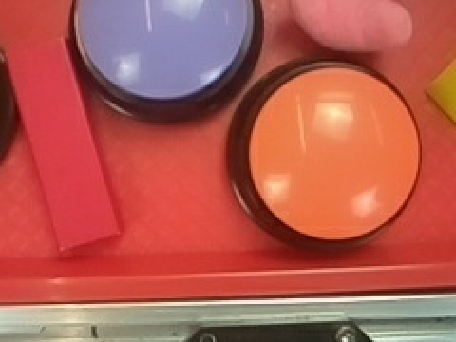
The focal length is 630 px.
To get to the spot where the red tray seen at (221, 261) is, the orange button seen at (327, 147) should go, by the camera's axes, 4 cm left, 5 cm down and 3 cm forward.
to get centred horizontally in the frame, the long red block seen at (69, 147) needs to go right.
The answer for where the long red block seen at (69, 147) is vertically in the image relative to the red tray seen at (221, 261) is up.
